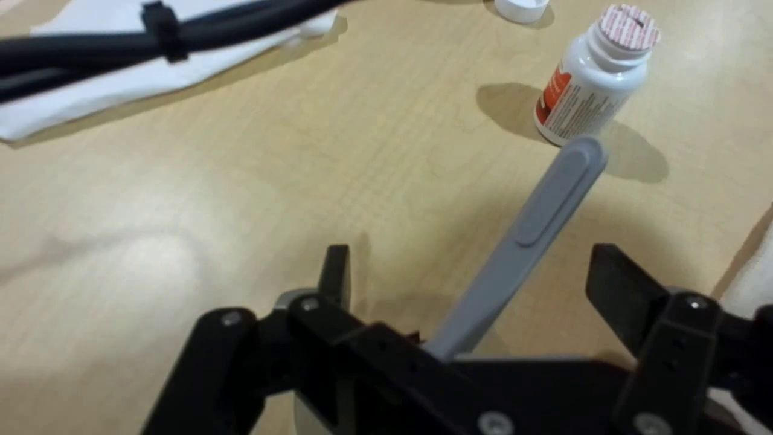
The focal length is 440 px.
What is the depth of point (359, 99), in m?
0.33
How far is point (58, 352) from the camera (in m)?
0.24
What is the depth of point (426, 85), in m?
0.34
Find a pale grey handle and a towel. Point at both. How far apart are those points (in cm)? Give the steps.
Pale grey handle: at (578, 165), depth ≈ 16.8 cm
Towel: at (57, 106), depth ≈ 28.5 cm
Gap across the image ≈ 28.9 cm
Depth gap = 28.5 - 16.8 = 11.7 cm
Distance = √(gap across the image² + depth gap²) = √(28.9² + 11.7²) = 31.2 cm
